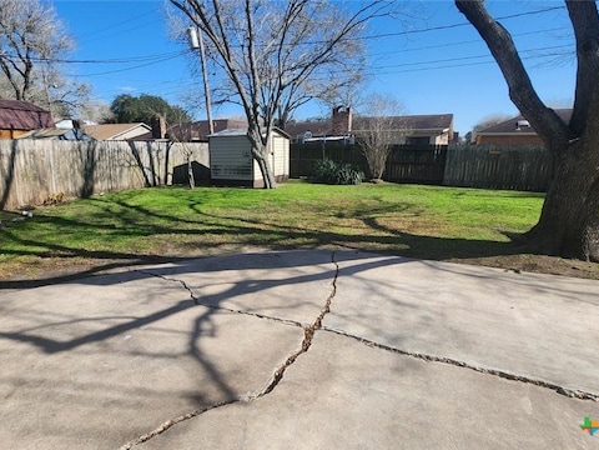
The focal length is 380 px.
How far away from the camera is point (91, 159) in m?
11.2

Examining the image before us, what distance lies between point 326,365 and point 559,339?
1.74m

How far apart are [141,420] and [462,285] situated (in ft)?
10.4

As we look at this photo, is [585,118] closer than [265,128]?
Yes

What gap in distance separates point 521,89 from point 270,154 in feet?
34.8

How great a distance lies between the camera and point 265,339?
8.68 ft

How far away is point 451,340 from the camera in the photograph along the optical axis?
272 centimetres

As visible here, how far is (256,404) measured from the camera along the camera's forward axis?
1.94 meters

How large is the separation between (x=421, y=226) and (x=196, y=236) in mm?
4021

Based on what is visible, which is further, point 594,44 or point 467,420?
point 594,44

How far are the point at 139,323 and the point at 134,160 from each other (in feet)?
38.3

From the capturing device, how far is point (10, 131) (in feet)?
54.9

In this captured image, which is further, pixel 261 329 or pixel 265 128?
pixel 265 128

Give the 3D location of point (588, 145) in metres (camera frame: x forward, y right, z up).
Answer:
(4.52, 3.30, 0.91)

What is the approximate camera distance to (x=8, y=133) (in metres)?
16.7

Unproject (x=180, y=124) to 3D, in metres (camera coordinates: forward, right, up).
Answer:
(22.18, -7.17, 6.02)

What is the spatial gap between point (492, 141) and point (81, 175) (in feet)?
99.0

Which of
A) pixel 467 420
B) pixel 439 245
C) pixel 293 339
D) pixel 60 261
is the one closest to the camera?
pixel 467 420

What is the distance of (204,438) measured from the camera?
1.69 m

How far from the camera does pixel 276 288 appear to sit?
3.69m

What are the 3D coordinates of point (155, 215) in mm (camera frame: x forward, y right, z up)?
(7965, -3123, 204)

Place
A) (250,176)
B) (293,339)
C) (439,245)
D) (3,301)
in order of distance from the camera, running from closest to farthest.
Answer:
(293,339) < (3,301) < (439,245) < (250,176)

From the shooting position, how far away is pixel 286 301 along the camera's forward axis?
335 cm
